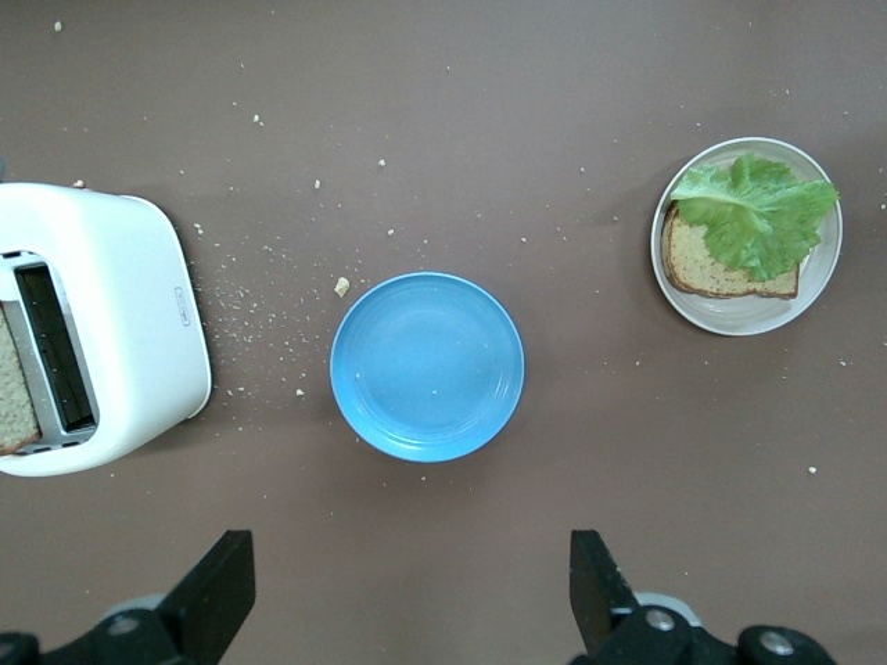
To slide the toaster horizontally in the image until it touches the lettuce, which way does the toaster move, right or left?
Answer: right
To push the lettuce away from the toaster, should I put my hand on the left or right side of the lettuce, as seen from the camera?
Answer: left
